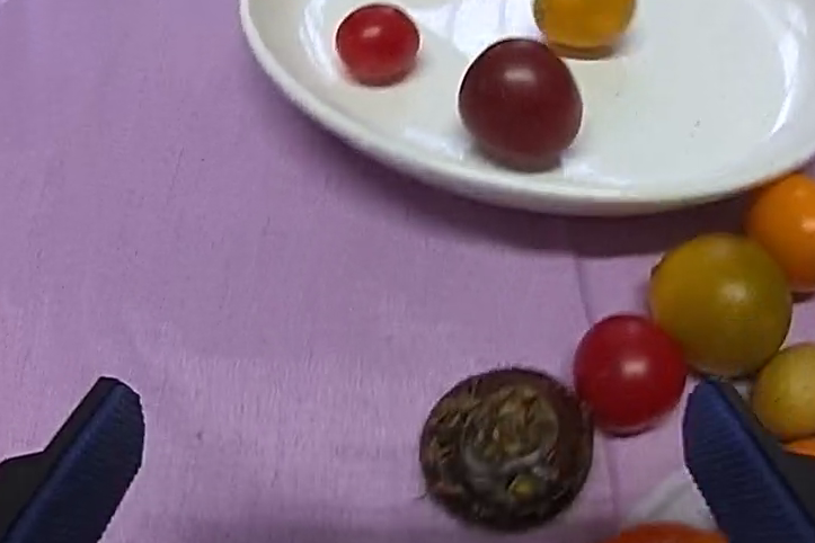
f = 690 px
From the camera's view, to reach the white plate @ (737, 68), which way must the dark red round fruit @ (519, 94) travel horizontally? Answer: right
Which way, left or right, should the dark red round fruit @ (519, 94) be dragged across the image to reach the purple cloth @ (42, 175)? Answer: left
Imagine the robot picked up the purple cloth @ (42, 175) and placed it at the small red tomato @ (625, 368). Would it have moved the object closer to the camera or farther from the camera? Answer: closer
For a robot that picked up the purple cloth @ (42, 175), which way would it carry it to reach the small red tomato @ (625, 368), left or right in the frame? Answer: right
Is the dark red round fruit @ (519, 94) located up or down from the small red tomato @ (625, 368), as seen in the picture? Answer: up
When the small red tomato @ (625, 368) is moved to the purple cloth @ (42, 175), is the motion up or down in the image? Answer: up
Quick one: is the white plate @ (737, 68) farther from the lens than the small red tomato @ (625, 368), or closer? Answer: farther
